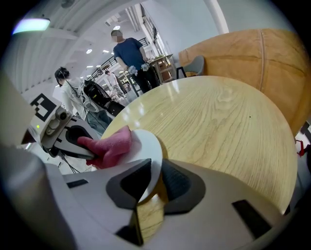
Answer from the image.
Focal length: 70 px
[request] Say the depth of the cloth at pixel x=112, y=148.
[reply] 0.130 metres
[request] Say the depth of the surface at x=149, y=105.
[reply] 0.276 metres
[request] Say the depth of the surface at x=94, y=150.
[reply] 0.127 metres
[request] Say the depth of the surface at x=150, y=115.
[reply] 0.222 metres
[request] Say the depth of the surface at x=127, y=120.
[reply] 0.257 metres
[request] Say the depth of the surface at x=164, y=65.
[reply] 2.435 metres
